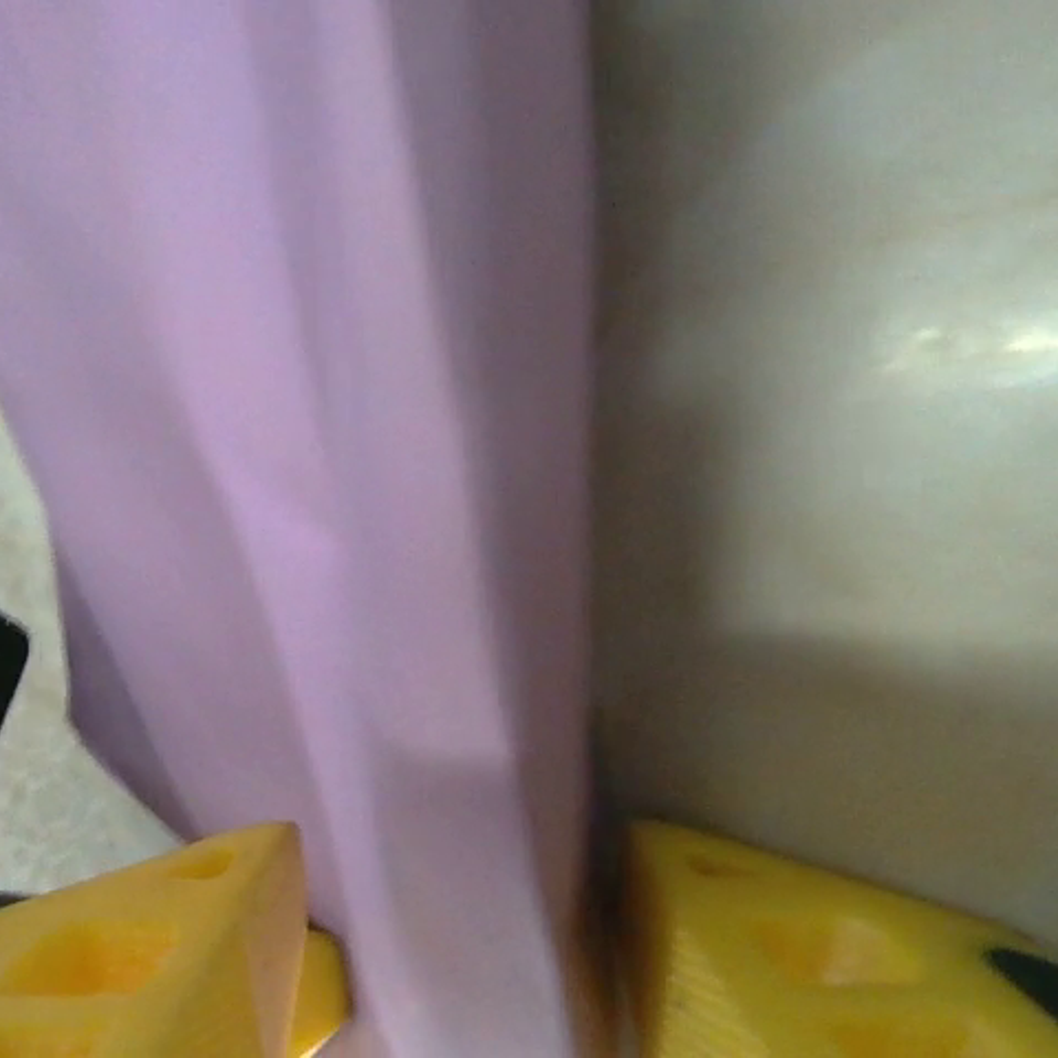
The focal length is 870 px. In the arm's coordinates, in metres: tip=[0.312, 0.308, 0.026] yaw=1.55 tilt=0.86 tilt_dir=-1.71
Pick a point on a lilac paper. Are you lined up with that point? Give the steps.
Lilac paper: at (294, 585)
Going straight down, the gripper lands at: (533, 826)
Gap right in the picture ≈ -0.051 m
Gap up in the picture ≈ 0.013 m
Picture right, in the arm's axes = (cos(yaw), sin(yaw)) = (cos(1.55), sin(1.55)) = (0.021, 1.000)
Picture up, in the arm's axes = (-sin(yaw), cos(yaw)) = (-1.000, 0.021)
Move = gap right × picture right + gap up × picture up = -0.051 × (0.021, 1.000) + 0.013 × (-1.000, 0.021) = (-0.014, -0.051) m
Target = tip + move = (0.312, 0.308) + (-0.014, -0.051) = (0.298, 0.257) m
Length of the move = √((-0.014)² + (-0.051)²) = 0.053 m
Lined up (within 0.02 m)? 0.053 ≥ 0.02, so no
